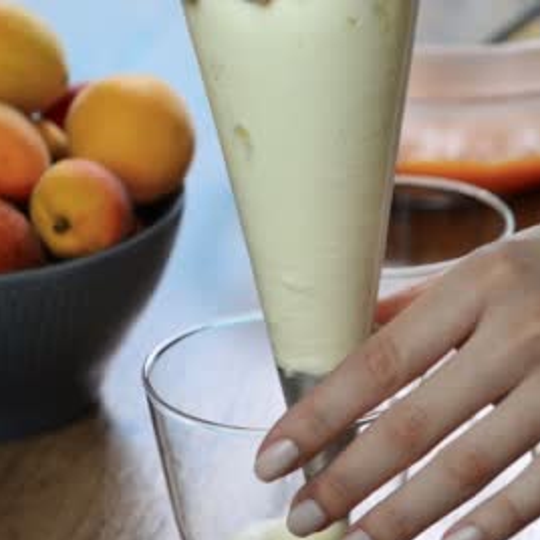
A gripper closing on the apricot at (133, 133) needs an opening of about 5 cm.
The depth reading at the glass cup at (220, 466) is 79 cm.
